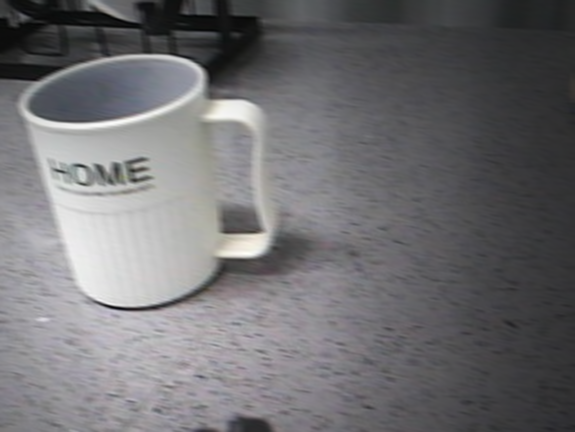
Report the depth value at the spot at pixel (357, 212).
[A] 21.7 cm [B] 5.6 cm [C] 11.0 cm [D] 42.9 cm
D
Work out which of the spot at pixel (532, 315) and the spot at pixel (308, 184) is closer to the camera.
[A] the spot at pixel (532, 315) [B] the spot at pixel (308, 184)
A
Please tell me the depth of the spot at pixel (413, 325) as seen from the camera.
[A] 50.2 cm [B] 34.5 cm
B
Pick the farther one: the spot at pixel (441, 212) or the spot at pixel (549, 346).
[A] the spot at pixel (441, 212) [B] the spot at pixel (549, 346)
A
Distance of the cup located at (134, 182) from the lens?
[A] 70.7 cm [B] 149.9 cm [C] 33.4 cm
C
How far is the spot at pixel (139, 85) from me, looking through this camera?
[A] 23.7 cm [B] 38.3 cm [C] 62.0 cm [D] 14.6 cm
B
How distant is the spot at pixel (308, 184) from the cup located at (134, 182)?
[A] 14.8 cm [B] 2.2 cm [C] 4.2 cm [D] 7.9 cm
A
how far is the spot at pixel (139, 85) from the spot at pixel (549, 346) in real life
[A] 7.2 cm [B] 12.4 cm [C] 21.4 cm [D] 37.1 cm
C
